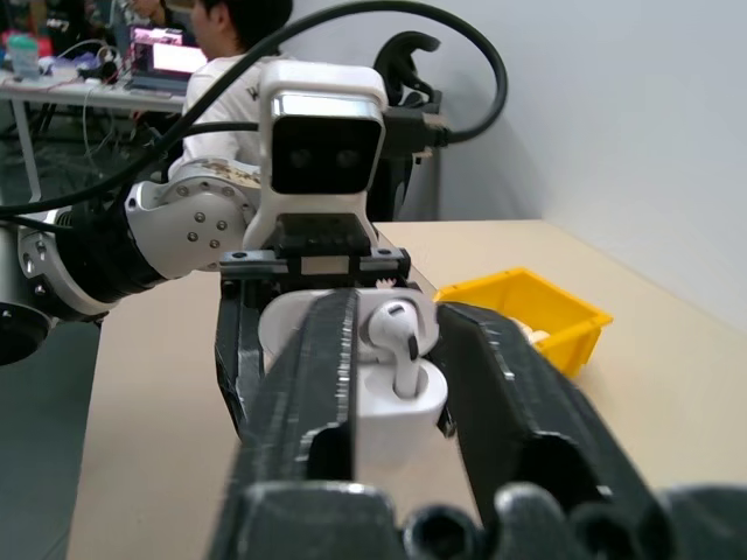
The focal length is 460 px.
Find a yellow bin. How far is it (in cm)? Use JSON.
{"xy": [522, 296], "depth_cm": 53.3}
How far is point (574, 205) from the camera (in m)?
0.874
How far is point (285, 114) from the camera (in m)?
0.149
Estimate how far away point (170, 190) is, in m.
0.242
